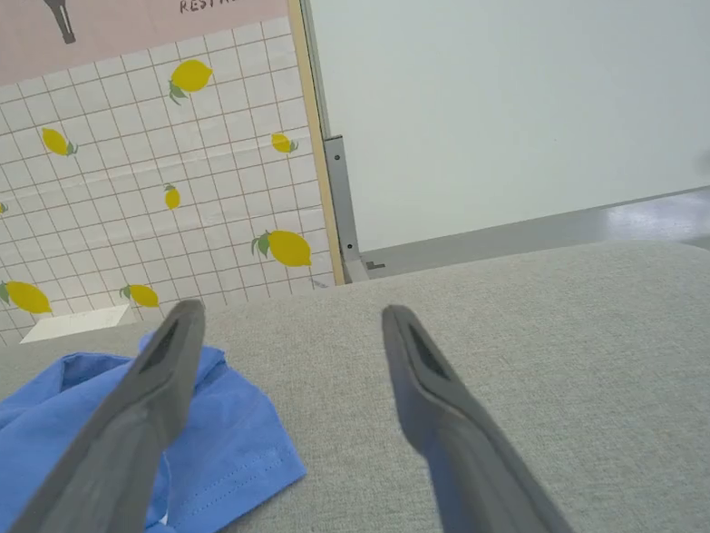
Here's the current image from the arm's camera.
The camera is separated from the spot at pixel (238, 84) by 776 mm.
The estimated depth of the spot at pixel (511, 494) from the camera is 68 mm.
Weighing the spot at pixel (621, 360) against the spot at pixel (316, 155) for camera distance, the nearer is the spot at pixel (621, 360).
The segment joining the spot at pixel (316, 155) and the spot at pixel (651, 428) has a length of 701 mm.
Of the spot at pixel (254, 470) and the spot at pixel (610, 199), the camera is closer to the spot at pixel (254, 470).
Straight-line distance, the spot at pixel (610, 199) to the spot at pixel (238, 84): 931 mm.
